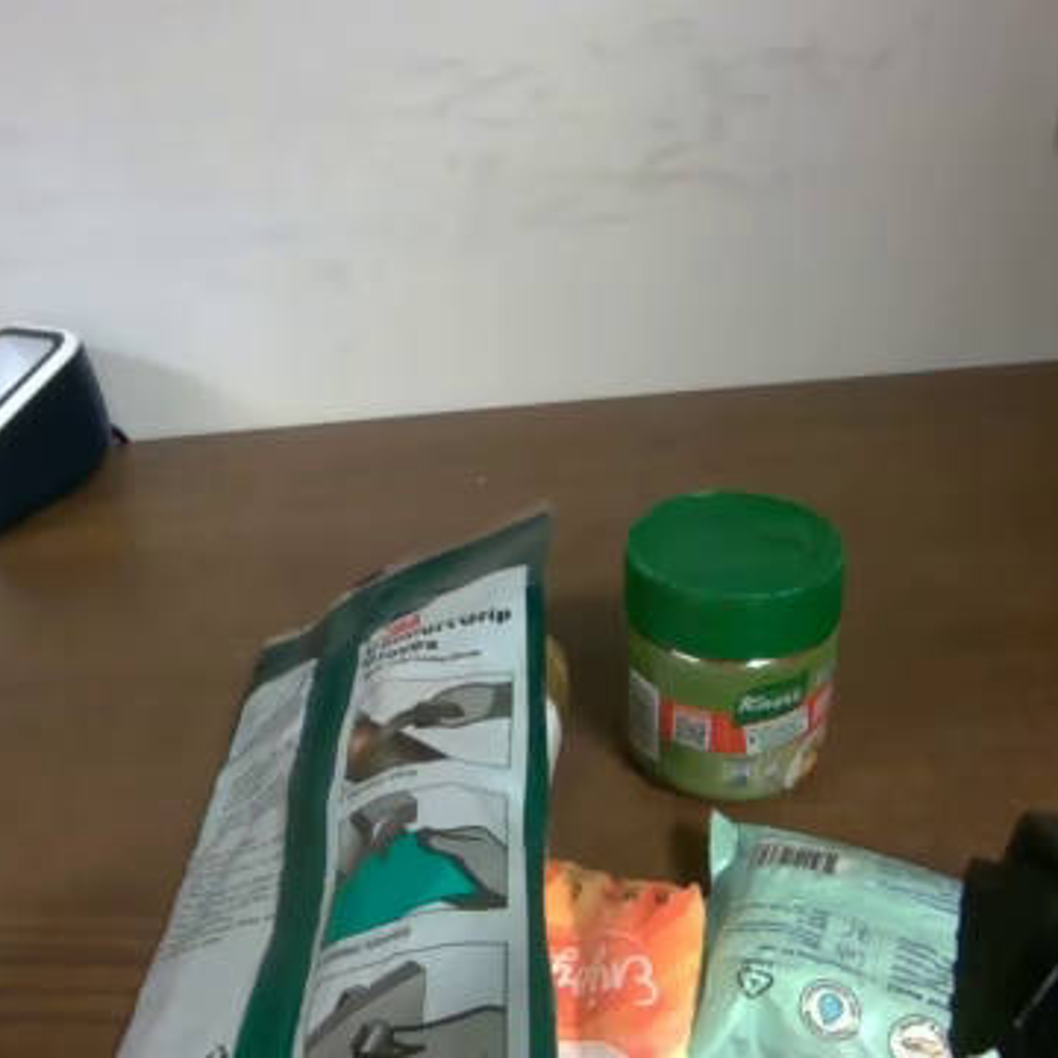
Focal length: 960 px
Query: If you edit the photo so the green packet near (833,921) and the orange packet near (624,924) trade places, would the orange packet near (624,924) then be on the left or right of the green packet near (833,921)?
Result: right
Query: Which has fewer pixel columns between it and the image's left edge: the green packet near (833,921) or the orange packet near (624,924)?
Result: the orange packet
